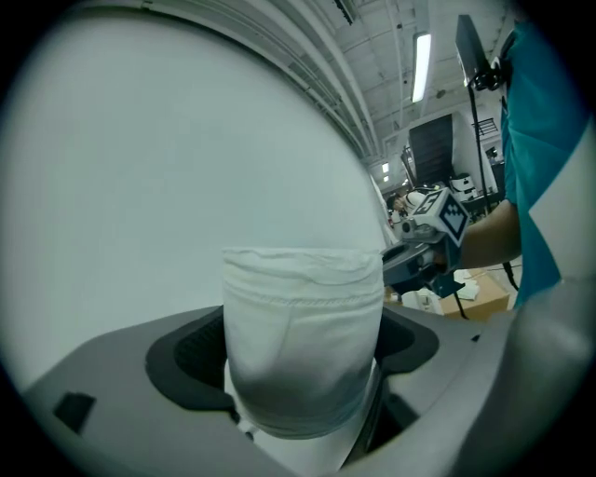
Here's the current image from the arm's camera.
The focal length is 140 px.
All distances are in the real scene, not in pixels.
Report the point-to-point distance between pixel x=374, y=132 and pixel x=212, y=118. ~283.5 centimeters
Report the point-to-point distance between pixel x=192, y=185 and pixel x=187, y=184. ~0.8 centimeters
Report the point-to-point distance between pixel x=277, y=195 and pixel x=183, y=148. ~23.9 centimeters
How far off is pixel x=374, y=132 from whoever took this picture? ~199.7 centimeters
